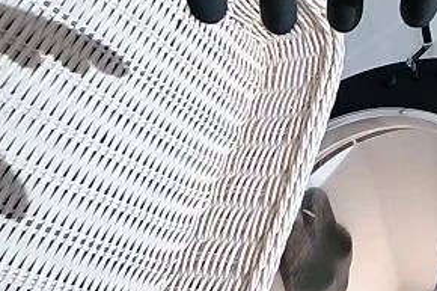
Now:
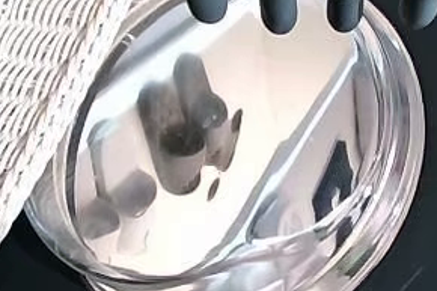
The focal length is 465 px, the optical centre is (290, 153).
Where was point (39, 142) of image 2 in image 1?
out of view
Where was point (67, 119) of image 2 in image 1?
out of view
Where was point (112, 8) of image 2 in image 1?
[297, 183]
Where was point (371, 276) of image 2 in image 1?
out of view
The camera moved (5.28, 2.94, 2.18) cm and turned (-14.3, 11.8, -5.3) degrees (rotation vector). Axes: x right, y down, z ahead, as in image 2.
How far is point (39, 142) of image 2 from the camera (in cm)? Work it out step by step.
Match in image 1: out of view, so can't triangulate
Depth by eye ≈ 27.7 cm
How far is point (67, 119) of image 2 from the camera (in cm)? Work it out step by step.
Match in image 1: out of view, so can't triangulate
Depth by eye ≈ 28.8 cm
